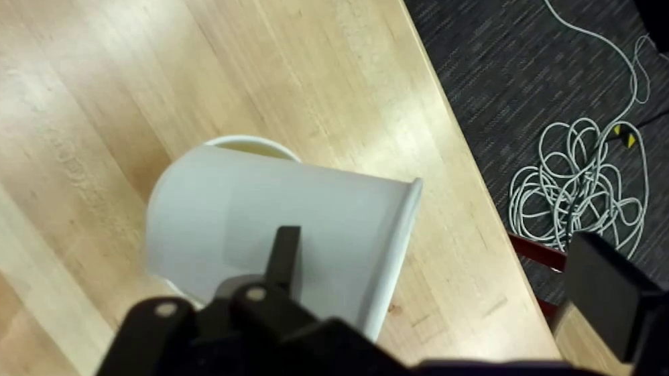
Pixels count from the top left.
If I'm looking through this camera, how far away is point (413, 63)?
a) 332 millimetres
b) 194 millimetres
a
If I'm looking through this camera, how far away is the tilted white cup at (336, 210)?
a) 162 millimetres
b) 104 millimetres
a
If I'm looking through this camera, how far away is point (485, 43)?
a) 1000 millimetres
b) 2414 millimetres
c) 3750 millimetres
d) 1554 millimetres
d
If I'm looking through this camera, how far away is point (45, 324)?
a) 557 millimetres
b) 273 millimetres
b
